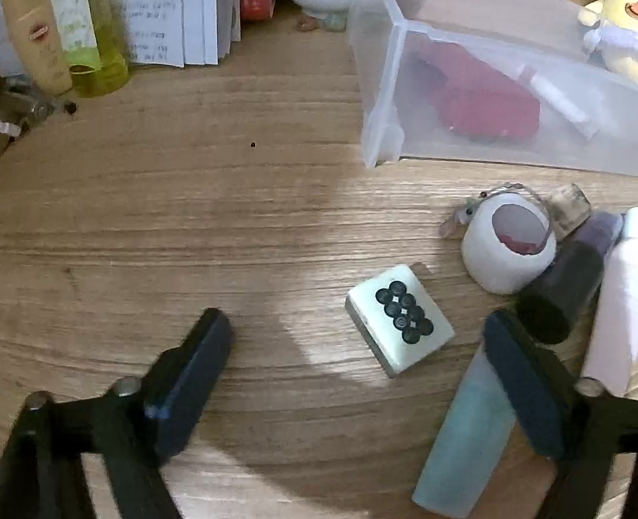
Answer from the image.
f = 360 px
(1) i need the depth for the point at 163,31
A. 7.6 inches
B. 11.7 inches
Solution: A.
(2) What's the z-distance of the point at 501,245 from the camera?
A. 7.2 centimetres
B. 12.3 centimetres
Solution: B.
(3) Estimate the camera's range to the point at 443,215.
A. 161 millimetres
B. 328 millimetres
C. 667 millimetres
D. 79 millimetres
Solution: A.
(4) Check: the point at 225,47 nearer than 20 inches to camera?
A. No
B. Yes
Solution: B.
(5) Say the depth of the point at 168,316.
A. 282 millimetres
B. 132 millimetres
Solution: B.
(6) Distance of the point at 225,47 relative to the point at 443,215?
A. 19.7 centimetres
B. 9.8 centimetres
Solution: A.
